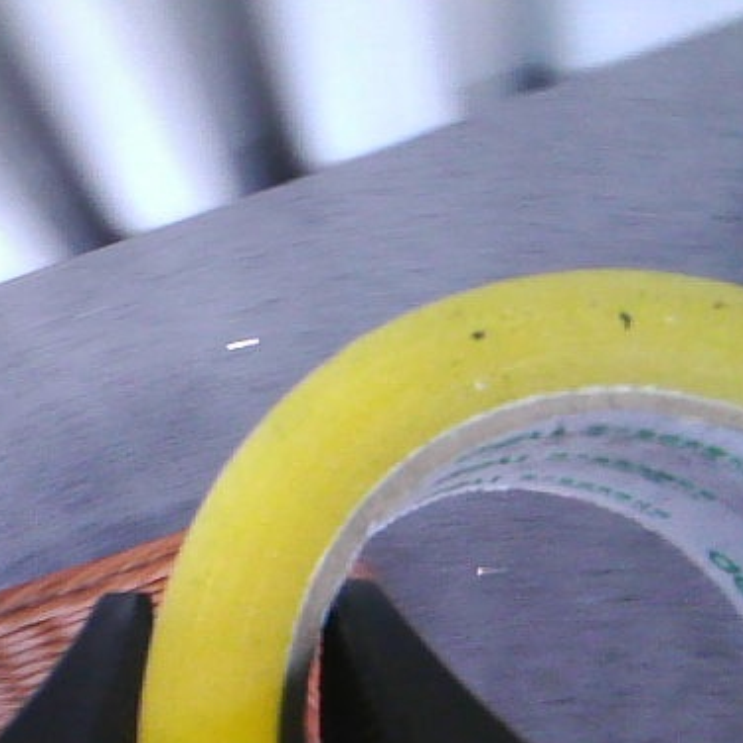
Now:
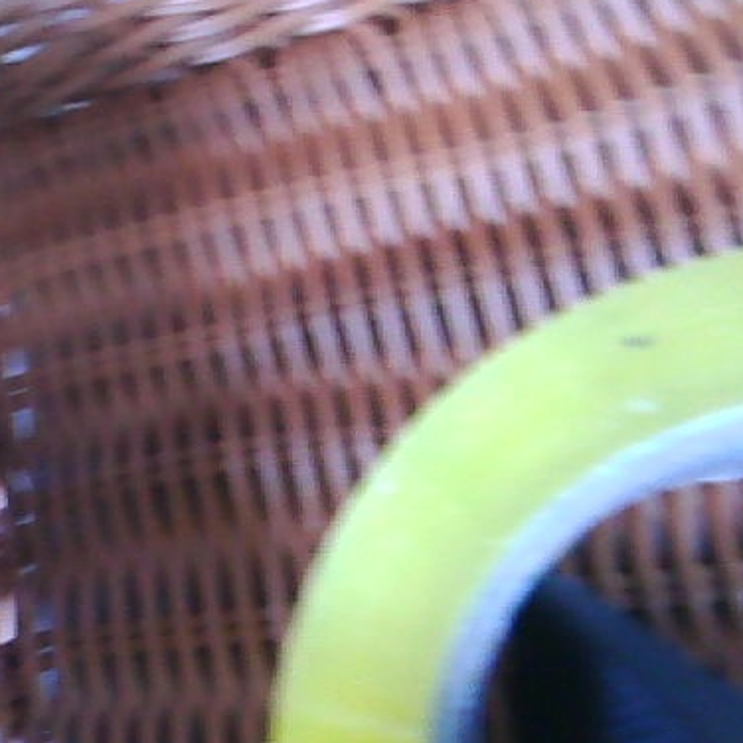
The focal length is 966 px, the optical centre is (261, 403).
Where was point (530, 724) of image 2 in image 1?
on the gripper
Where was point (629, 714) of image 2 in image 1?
on the gripper
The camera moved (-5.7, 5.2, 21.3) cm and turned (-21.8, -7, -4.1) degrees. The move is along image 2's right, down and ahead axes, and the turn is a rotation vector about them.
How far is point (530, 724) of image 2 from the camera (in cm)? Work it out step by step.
Match in image 1: it moves with the camera, so can't triangulate
Depth by eye ≈ 9.7 cm
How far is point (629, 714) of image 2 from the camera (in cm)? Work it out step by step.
Match in image 1: it moves with the camera, so can't triangulate
Depth by eye ≈ 7.9 cm
